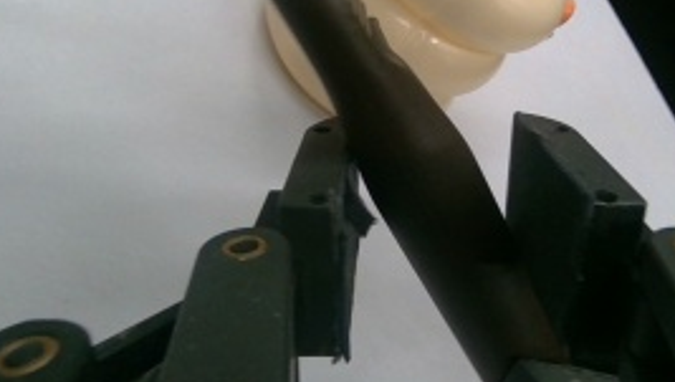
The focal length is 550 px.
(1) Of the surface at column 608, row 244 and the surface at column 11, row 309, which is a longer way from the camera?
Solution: surface at column 11, row 309
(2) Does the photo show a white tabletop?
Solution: yes
